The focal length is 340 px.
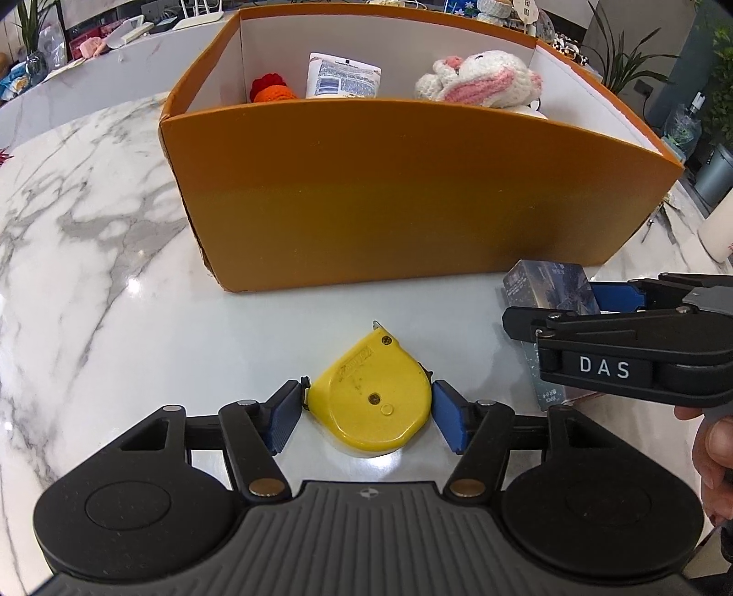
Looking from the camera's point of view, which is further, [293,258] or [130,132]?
[130,132]

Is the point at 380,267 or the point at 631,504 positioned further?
the point at 380,267

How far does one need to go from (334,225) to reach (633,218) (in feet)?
0.676

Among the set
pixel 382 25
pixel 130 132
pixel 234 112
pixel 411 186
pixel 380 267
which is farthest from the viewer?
pixel 130 132

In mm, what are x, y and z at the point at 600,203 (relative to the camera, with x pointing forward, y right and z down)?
(164, 139, -62)

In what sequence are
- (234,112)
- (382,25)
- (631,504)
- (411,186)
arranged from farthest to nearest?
1. (382,25)
2. (411,186)
3. (234,112)
4. (631,504)

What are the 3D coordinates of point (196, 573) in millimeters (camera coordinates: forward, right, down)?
(35, -26, 40)

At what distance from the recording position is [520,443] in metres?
0.090

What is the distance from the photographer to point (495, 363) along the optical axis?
18.6 cm

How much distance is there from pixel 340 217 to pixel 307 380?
76 millimetres

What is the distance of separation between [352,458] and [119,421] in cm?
13.0

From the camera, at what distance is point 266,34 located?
8.43 inches

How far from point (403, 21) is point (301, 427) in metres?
0.324

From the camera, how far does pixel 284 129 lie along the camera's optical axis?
0.106 metres

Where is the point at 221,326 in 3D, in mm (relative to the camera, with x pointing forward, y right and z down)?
(180, -82, 11)

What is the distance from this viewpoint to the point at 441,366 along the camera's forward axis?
0.597 feet

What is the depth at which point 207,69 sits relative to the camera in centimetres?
13.7

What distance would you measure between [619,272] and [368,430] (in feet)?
0.837

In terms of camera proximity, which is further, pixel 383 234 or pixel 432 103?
pixel 383 234

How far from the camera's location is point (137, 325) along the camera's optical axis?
0.570 ft

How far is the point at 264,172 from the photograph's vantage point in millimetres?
120

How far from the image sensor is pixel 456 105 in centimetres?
10.6
